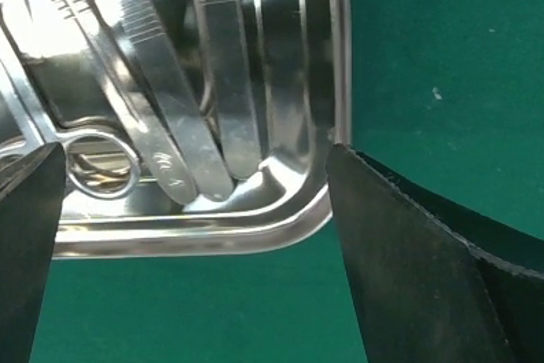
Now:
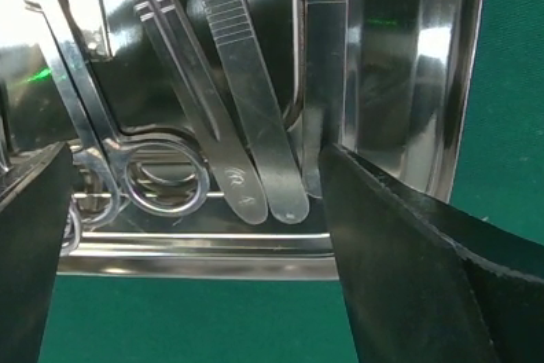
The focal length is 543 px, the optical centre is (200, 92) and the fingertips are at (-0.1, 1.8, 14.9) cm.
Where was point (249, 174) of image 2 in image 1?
[175, 159]
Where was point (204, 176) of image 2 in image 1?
[135, 163]
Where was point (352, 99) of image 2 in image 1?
[256, 87]
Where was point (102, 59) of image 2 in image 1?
[35, 61]
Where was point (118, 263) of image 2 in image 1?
[71, 247]
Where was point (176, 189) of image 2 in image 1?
[112, 176]
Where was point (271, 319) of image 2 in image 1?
[216, 294]
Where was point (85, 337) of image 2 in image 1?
[50, 320]
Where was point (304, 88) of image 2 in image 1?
[212, 80]
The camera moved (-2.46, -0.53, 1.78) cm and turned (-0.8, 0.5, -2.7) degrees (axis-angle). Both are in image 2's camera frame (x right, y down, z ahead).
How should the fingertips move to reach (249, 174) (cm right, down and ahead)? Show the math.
In image 1: (175, 159)
Lens distortion: small
With the camera's turn undone = (175, 159) rotated by (0.8, -0.5, 2.7) degrees = (167, 150)
Disparity in x = 167 − 249 = -82 px
Pixels from centre = 167 − 200 = -33 px
Depth = (focal length × move right − pixels from centre × move ahead) / disparity = (543 × (-2.46) − (-33) × 1.78) / (-82) = (-1335.78 − (-58.74)) / (-82) = -1277.04 / (-82) = 15.6 cm
Right of the camera = (x − centre x) × depth / focal length = (249 − 200) × 15.6 / 543 = 1.4 cm
Down from the camera = (y − centre y) × depth / focal length = (174 − 92) × 15.6 / 543 = 2.4 cm
Offset = (right, down, depth) − fingertips = (1.4, 2.4, 15.6) − (-0.1, 1.8, 14.9) = (1.5, 0.6, 0.7) cm
Between the fingers? yes
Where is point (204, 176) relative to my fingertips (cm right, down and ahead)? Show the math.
In image 1: (135, 163)
Lens distortion: small
With the camera's turn undone = (135, 163) rotated by (0.8, -0.5, 2.7) degrees = (127, 152)
Disparity in x = 127 − 204 = -77 px
Pixels from centre = 127 − 200 = -73 px
Depth = (focal length × move right − pixels from centre × move ahead) / disparity = (543 × (-2.46) − (-73) × 1.78) / (-77) = (-1335.78 − (-129.94)) / (-77) = -1205.84 / (-77) = 15.7 cm
Right of the camera = (x − centre x) × depth / focal length = (204 − 200) × 15.7 / 543 = 0.1 cm
Down from the camera = (y − centre y) × depth / focal length = (176 − 92) × 15.7 / 543 = 2.4 cm
Offset = (right, down, depth) − fingertips = (0.1, 2.4, 15.7) − (-0.1, 1.8, 14.9) = (0.2, 0.6, 0.8) cm
Between the fingers? yes
